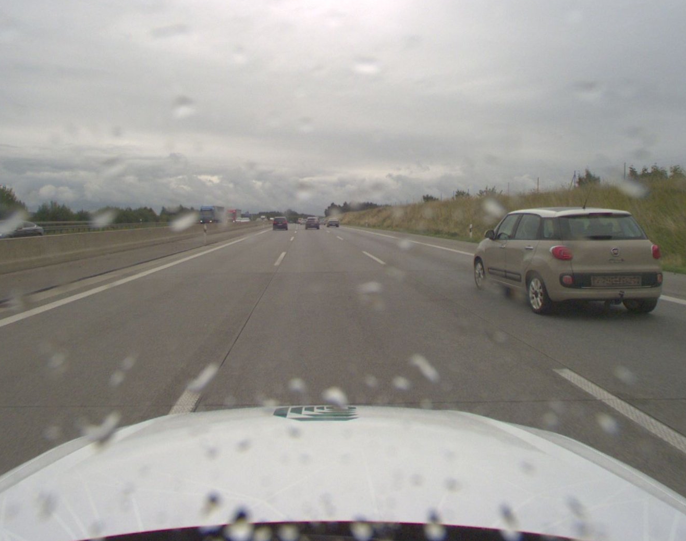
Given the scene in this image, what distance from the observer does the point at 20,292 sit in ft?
33.7

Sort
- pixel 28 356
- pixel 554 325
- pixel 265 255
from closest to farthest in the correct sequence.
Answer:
1. pixel 28 356
2. pixel 554 325
3. pixel 265 255

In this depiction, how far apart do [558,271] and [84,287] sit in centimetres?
970

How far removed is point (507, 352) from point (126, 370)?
406 centimetres

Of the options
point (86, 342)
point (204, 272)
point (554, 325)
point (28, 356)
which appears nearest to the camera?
point (28, 356)

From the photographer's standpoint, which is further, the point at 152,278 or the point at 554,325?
the point at 152,278

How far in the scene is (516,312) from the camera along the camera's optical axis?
26.9 ft

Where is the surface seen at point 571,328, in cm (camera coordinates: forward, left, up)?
(697, -295, -72)

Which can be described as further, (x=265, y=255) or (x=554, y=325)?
(x=265, y=255)

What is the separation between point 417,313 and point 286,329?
88.6 inches

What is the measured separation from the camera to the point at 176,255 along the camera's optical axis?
20.5 meters

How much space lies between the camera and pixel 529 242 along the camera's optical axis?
8.28 meters

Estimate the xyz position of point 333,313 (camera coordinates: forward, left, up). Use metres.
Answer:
(8.15, 0.18, -0.65)

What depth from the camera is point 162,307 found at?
28.3ft

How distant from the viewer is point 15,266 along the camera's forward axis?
13.4 meters

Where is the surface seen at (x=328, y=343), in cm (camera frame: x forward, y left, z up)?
(621, 21, -84)

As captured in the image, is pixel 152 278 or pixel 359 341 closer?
pixel 359 341

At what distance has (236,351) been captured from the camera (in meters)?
5.90

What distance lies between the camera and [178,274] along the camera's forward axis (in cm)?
1359

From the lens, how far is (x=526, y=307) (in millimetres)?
8553

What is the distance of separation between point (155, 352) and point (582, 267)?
536 cm

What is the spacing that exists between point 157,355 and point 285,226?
55733 mm

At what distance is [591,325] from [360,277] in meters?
6.63
